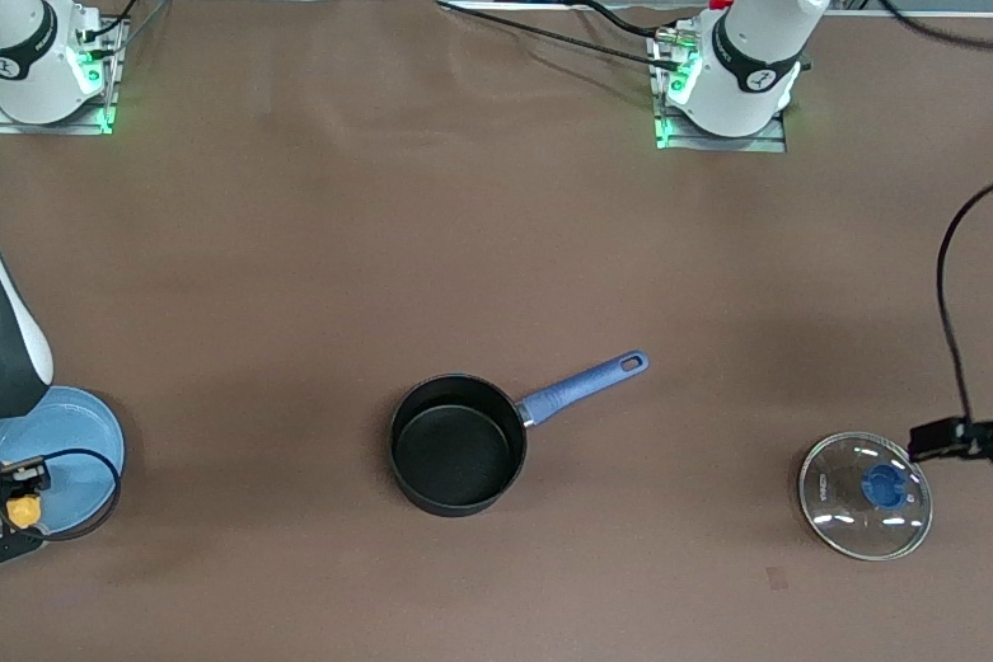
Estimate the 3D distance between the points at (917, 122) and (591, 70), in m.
0.498
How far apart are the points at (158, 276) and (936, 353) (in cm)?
109.1
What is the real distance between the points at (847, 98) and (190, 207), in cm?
101.8
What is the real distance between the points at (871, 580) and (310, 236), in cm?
87.0
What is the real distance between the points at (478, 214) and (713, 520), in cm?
53.6
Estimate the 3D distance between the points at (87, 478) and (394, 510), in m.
0.403
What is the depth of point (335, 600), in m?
1.032
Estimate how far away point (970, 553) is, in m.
1.053
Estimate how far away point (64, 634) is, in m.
1.018
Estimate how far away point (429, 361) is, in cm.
113.8
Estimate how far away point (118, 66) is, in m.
1.291
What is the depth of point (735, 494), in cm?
107.5
